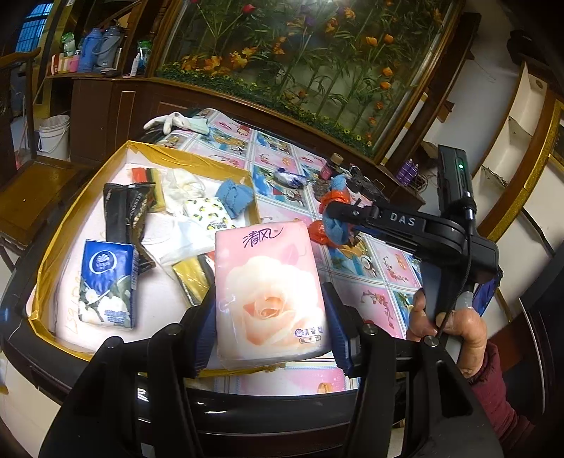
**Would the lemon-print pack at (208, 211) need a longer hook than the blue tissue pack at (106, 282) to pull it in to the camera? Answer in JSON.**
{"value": "yes"}

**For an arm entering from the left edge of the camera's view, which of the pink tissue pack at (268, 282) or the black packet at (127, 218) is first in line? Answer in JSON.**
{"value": "the black packet"}

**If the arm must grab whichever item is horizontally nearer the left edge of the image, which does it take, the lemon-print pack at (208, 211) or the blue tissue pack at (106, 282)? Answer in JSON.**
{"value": "the blue tissue pack"}

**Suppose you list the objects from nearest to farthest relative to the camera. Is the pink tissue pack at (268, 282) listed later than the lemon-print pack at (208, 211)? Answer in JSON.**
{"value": "no"}

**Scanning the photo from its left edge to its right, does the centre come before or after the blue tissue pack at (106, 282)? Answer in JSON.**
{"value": "after"}

